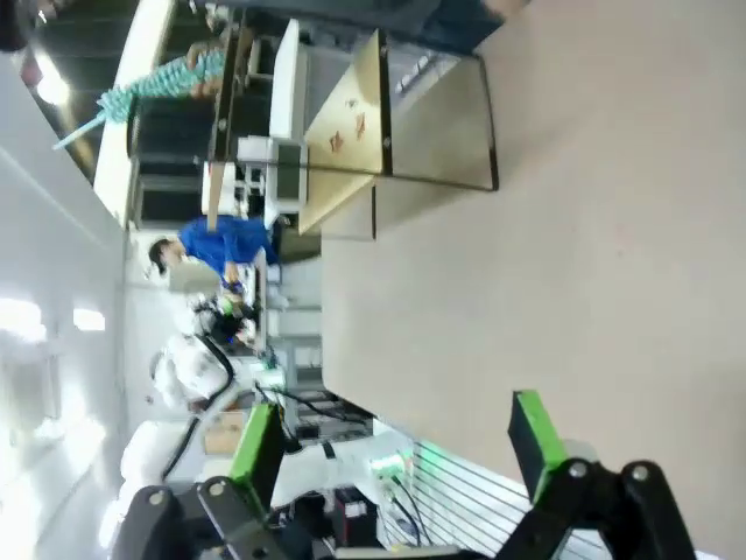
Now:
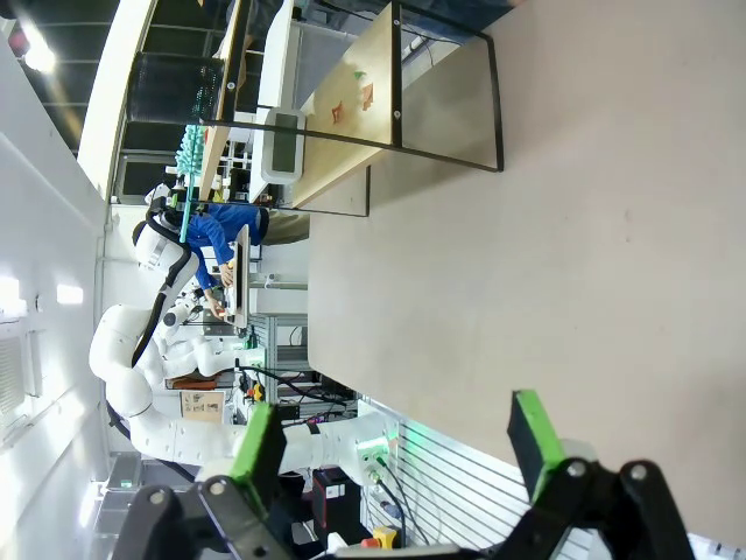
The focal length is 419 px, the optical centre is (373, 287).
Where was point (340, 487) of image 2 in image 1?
[361, 506]
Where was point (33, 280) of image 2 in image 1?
[53, 307]
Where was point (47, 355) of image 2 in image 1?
[66, 379]
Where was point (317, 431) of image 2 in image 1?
[332, 451]
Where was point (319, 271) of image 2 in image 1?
[331, 294]
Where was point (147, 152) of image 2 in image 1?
[164, 178]
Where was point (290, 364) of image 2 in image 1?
[309, 384]
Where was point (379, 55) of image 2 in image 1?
[371, 82]
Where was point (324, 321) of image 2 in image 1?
[337, 343]
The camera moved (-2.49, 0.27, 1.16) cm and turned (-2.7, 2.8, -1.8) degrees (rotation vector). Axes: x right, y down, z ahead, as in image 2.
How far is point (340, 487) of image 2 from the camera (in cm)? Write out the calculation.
Match in image 1: (361, 506)
Lens distortion: too large to triangulate
Estimated depth ≈ 212.3 cm
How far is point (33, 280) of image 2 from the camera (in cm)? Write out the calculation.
Match in image 1: (53, 307)
Lens distortion: too large to triangulate
Estimated depth ≈ 271.0 cm
